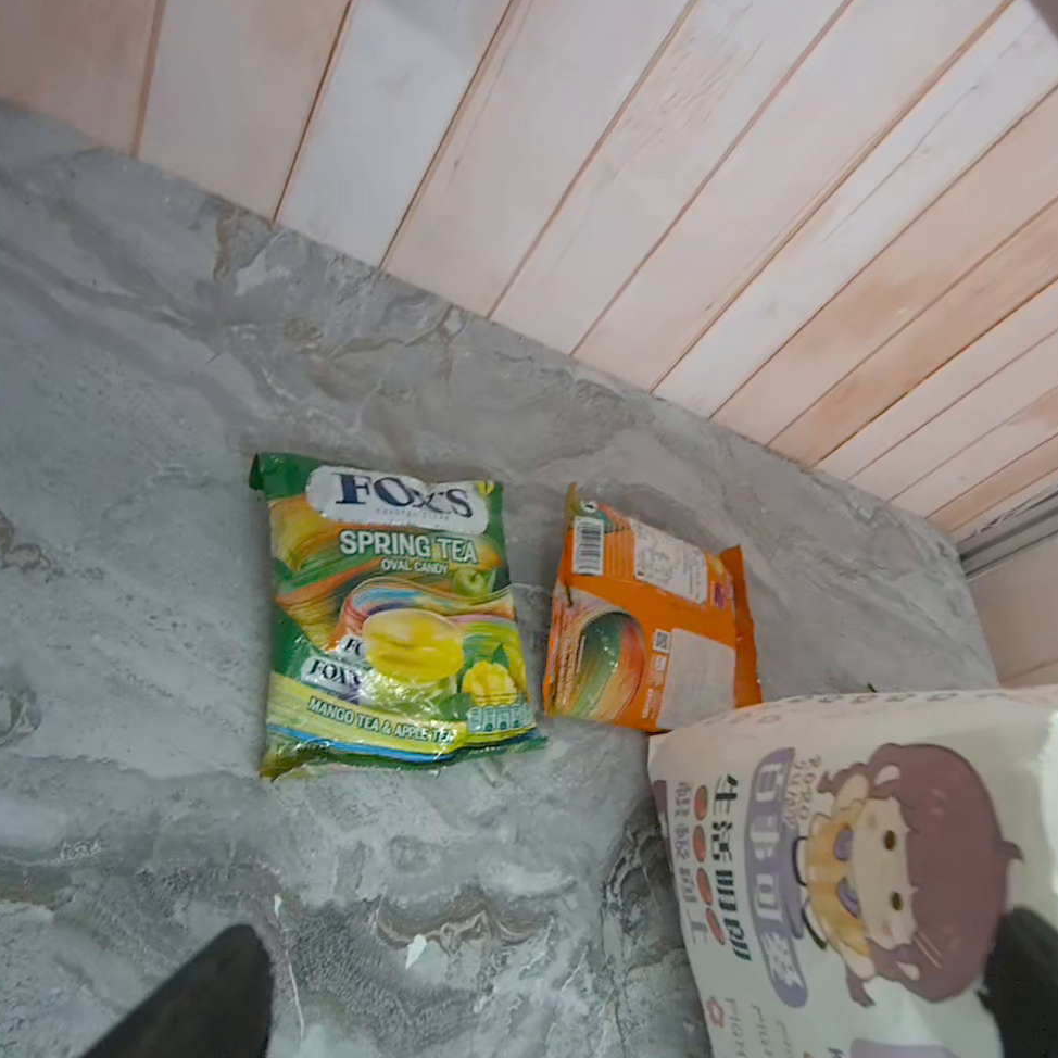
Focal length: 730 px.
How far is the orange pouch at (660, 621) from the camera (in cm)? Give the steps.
True size ≈ 11.6 cm
Edge pixels: (643, 733), (674, 535)
Size in the image = sqrt((674 - 643)^2 + (733 - 535)^2) = 200 px
Distance from the camera = focal length * true size / size in the image = 730 * 11.6 / 200 = 42.3 cm
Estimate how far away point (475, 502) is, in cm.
39.9
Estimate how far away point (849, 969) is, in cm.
26.3
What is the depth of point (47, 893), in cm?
25.5
